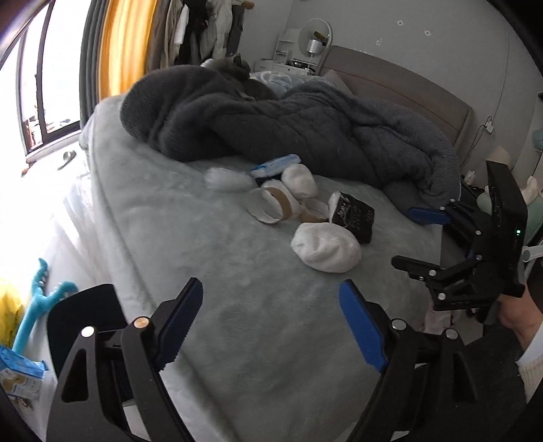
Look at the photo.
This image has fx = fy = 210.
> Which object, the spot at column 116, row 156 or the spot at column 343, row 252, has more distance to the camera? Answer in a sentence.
I'd go with the spot at column 116, row 156.
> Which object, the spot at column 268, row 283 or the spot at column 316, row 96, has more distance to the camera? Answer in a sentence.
I'd go with the spot at column 316, row 96.
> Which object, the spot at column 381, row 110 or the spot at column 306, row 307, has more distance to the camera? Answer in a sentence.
I'd go with the spot at column 381, row 110.
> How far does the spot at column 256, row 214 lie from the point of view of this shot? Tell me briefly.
About 267 millimetres.
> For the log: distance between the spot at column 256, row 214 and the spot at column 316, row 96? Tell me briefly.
Looks like 410 millimetres.
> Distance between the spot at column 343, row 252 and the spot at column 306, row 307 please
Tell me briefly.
Approximately 64 millimetres.
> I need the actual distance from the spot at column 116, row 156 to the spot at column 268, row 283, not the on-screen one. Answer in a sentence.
I get 383 millimetres.
